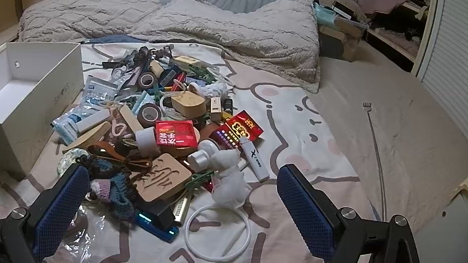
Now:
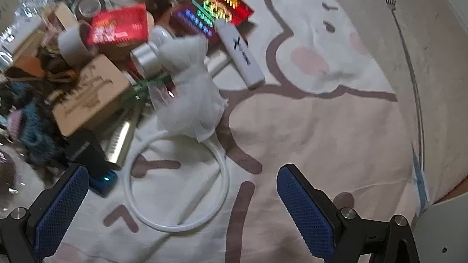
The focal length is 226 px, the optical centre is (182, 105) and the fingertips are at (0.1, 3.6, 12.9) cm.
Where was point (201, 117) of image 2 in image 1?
[237, 196]
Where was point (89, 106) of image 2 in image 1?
[163, 185]
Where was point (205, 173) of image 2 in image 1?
[236, 228]
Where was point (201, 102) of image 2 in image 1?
[237, 188]
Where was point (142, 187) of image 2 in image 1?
[195, 237]
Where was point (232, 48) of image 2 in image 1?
[250, 156]
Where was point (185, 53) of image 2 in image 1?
[228, 159]
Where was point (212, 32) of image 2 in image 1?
[237, 145]
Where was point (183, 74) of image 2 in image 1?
[226, 171]
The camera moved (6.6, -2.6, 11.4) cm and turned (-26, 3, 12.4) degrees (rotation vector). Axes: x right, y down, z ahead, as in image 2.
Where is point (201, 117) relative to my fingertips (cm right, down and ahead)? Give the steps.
In image 1: (237, 196)
Lens distortion: too large to triangulate
Depth by eye ≈ 15.6 cm
Right of the camera = (x − centre x) × depth / focal length = (201 − 182) × 15.6 / 226 = 1.3 cm
Down from the camera = (y − centre y) × depth / focal length = (117 − 105) × 15.6 / 226 = 0.8 cm
From the fingertips = (right, down, depth) − fingertips = (1.3, 0.8, 15.6) − (0.1, 3.6, 12.9) = (1.2, -2.8, 2.7) cm
Between the fingers? no
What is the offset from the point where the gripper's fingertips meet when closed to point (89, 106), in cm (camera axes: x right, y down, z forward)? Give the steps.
In image 1: (163, 185)
Lens distortion: too large to triangulate
Depth by eye ≈ 16.8 cm
Right of the camera ≈ -7.4 cm
Down from the camera ≈ 0.0 cm
From the fingertips = (right, down, depth) − fingertips = (-7.4, 0.0, 16.8) − (0.1, 3.6, 12.9) = (-7.5, -3.6, 3.9) cm
Between the fingers? no
